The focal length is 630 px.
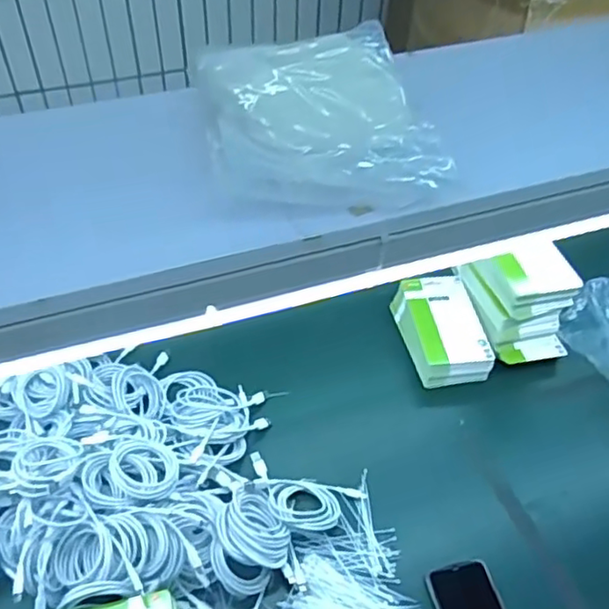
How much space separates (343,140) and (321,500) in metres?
0.463

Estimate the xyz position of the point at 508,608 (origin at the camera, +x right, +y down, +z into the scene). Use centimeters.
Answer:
(23.4, 35.0, 71.2)

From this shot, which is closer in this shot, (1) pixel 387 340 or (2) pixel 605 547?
(2) pixel 605 547

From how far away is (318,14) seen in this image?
0.858 m

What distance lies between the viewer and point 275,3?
2.708 feet

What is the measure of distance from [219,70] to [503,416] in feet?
2.240

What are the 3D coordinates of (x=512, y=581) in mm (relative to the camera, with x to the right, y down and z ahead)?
(246, 328, 735)

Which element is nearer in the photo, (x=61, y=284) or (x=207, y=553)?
(x=61, y=284)

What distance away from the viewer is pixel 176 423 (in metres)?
0.840

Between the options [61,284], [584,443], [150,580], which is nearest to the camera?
[61,284]

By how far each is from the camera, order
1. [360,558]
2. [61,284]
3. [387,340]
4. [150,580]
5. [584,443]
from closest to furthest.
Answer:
[61,284] < [150,580] < [360,558] < [584,443] < [387,340]

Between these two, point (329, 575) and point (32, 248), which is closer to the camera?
point (32, 248)

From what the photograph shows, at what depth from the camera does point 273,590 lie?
0.720m

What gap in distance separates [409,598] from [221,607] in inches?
8.58

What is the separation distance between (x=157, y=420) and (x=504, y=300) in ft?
1.695

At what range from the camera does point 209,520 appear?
2.419 feet

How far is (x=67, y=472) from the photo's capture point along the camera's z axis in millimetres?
741

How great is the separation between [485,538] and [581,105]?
0.597 meters

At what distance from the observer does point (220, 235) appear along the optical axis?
21.19 inches

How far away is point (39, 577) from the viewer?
25.97 inches

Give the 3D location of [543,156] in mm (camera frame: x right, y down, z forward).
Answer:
(348, -214, 939)

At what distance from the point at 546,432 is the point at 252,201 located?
0.642 meters

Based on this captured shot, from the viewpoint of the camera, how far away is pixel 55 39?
58.70 inches
